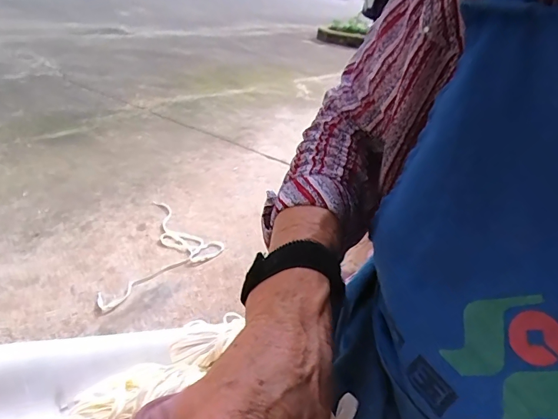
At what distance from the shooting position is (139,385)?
63.9 cm

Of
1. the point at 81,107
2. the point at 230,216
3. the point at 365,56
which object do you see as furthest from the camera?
the point at 81,107

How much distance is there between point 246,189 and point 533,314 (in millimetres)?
1294

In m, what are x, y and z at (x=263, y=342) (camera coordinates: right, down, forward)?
(-0.008, 0.066, 0.201)

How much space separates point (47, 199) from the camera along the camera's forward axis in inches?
50.25

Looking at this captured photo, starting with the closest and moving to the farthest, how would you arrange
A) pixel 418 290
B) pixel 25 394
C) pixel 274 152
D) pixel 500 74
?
pixel 500 74, pixel 418 290, pixel 25 394, pixel 274 152

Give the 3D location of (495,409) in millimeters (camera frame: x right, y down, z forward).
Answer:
(110, 101, 205)

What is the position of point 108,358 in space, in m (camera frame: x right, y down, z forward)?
(-0.298, 0.261, 0.708)

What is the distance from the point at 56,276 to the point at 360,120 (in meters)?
0.901

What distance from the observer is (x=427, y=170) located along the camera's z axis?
23.3 centimetres

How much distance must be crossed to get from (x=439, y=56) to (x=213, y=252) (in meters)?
0.910

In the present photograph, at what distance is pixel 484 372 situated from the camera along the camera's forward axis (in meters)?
0.212

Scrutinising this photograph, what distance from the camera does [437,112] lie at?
0.233 metres

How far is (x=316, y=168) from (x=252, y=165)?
1.366 meters

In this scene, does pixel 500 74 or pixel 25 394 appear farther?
pixel 25 394

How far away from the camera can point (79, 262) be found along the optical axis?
39.54 inches

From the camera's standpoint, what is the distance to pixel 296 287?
0.737ft

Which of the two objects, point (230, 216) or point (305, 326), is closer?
point (305, 326)

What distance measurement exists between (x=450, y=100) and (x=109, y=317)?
827mm

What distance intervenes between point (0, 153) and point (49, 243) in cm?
89.4

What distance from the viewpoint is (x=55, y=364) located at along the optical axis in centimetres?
68.1

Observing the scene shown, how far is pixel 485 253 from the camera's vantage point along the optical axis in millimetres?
216

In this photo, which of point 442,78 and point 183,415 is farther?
point 442,78
